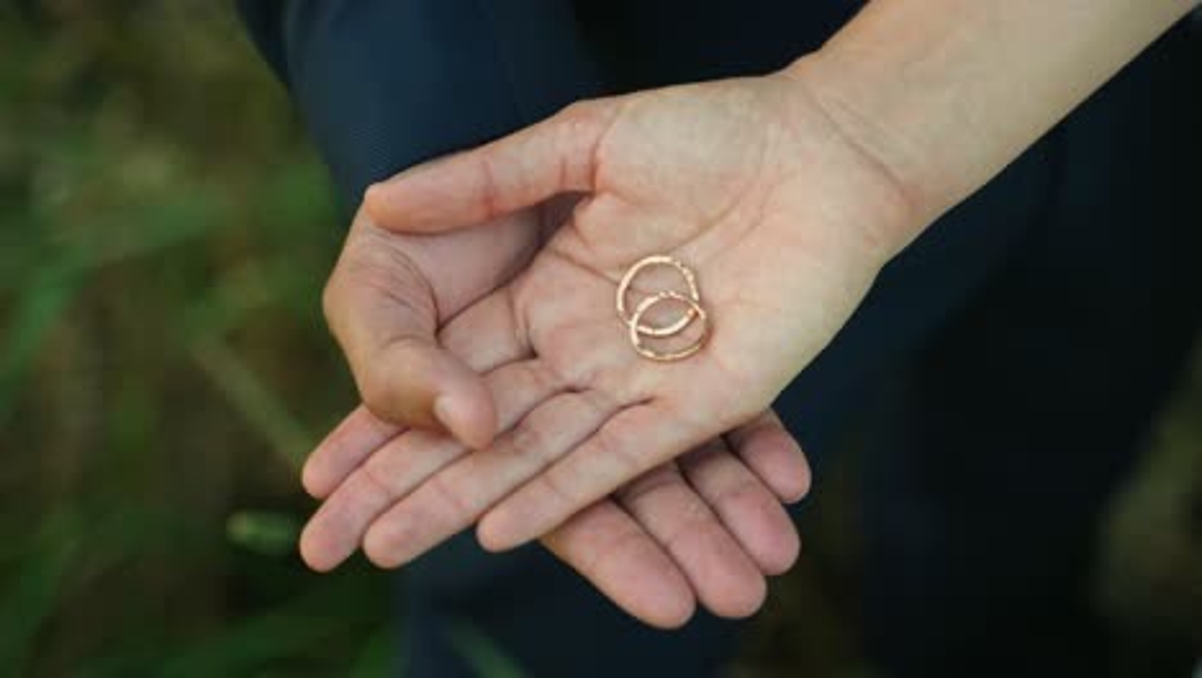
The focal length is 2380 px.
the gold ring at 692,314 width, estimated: 2.0 cm.
